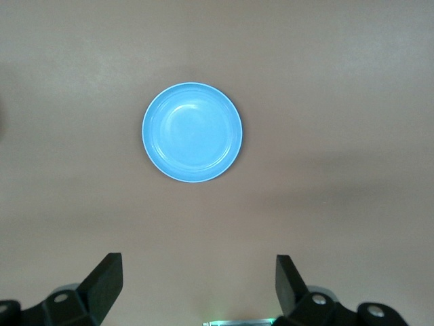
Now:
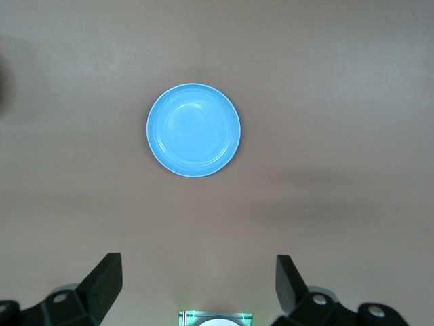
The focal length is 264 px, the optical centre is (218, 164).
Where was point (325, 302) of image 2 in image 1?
on the gripper
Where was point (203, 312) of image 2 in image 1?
[229, 321]
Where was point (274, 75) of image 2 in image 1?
[270, 61]
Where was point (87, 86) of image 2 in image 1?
[76, 101]
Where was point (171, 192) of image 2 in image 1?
[178, 200]
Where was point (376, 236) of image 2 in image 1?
[404, 222]
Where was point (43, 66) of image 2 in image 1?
[29, 86]
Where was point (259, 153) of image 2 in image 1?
[265, 147]
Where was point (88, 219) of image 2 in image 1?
[96, 237]
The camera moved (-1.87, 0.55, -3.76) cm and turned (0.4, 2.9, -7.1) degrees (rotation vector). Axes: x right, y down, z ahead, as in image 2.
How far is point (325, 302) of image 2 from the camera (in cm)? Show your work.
Match in image 1: it moves with the camera, so can't triangulate
Depth ≈ 10.1 cm
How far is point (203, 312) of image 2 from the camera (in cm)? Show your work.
Match in image 1: (229, 321)
Lens distortion: small
Corrected for the turn = (229, 321) rotated by (-0.4, -2.9, 7.1) degrees = (196, 323)
Disparity in y = 323 - 312 = 11 px
Pixels from centre = 323 - 164 = 159 px
Depth = (focal length · move down - pixels from centre · move ahead) / disparity = (264 · 0.55 - 159 · (-3.76)) / 11 = (145.2 - (-597.84)) / 11 = 743.04 / 11 = 67.5 cm
